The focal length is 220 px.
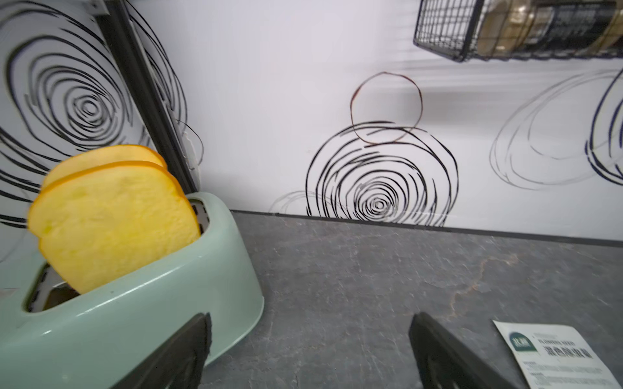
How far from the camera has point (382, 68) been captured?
0.345 metres

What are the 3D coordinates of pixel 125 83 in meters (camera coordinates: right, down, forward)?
(-0.307, -0.177, 0.363)

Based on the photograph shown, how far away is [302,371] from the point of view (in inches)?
10.82

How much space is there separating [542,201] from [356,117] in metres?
0.396

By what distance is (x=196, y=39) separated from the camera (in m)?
0.360

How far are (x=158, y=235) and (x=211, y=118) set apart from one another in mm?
293

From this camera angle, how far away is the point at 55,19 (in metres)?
0.274

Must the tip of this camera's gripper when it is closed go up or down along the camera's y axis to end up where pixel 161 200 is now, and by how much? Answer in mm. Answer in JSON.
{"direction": "up", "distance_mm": 48}

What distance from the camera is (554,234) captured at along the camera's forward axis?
45.2cm

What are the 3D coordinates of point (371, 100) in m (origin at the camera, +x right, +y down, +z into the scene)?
(0.108, -0.155, 0.375)

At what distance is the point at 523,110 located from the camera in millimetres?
347

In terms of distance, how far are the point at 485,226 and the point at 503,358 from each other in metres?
0.265

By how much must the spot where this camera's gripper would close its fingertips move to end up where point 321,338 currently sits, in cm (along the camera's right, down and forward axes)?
(1.6, 13.4, 20.7)

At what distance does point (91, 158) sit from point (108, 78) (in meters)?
0.232

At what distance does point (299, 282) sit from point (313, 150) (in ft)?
0.778

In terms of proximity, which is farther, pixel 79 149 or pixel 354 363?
pixel 79 149

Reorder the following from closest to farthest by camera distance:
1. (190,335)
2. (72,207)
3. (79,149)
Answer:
(190,335)
(72,207)
(79,149)

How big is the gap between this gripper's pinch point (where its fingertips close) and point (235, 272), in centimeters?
17.4

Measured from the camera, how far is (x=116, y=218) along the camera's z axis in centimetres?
18.7

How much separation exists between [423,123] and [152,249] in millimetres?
428

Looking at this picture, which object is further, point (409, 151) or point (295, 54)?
point (409, 151)

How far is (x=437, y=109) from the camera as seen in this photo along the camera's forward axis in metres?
0.367

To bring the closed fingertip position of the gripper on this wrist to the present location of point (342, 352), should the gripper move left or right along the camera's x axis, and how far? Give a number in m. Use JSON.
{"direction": "right", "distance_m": 0.044}

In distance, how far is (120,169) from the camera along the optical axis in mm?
178

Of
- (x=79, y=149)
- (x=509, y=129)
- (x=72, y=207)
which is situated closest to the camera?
(x=72, y=207)

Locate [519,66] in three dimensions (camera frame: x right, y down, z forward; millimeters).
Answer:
(307, -178, 317)
